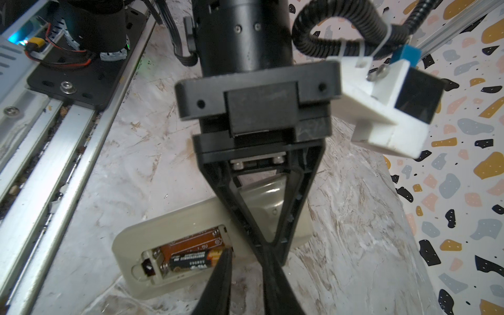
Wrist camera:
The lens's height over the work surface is 0.239m.
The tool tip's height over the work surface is 0.145m.
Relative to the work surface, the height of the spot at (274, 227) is 0.142m.
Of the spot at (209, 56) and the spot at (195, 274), the spot at (195, 274) is lower.
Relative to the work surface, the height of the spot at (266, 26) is 0.202m.
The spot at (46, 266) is 0.000m above the work surface.
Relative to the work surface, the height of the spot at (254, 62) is 0.193m.
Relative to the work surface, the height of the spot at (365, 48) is 0.216m.
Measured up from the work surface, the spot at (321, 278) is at 0.000m.
